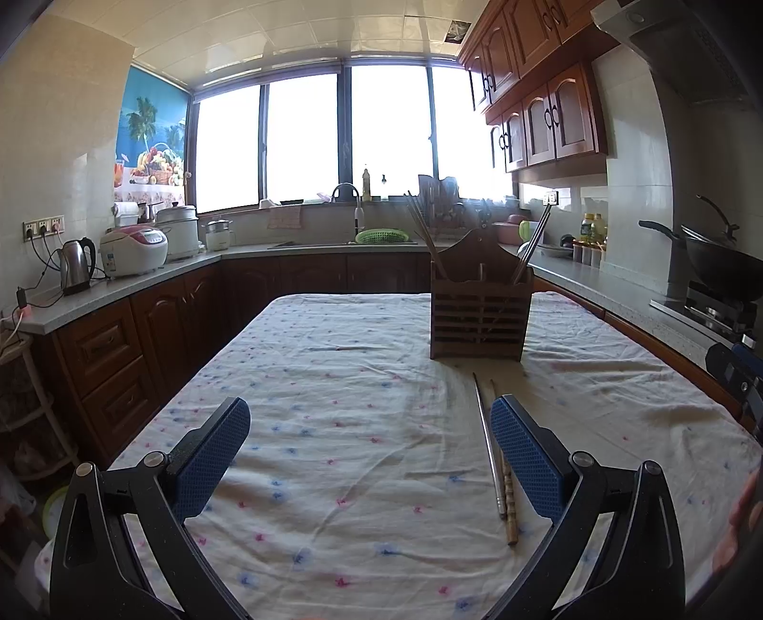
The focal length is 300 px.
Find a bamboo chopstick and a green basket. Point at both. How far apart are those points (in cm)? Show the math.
Bamboo chopstick: pixel (506, 486), depth ≈ 18.6 cm
Green basket: pixel (381, 235), depth ≈ 152.2 cm
Offset in the image plane ≈ 54.8 cm
Depth offset = 152.2 − 18.6 = 133.6 cm
Straight-line distance = √(offset in the image plane² + depth offset²) = √(54.8² + 133.6²) = 144.4 cm
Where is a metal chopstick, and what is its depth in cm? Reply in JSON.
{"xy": [488, 443], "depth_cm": 23.9}
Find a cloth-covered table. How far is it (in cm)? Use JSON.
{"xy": [333, 429], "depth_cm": 27.3}
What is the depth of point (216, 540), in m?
0.141
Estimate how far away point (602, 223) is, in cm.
99.7
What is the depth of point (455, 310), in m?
0.391
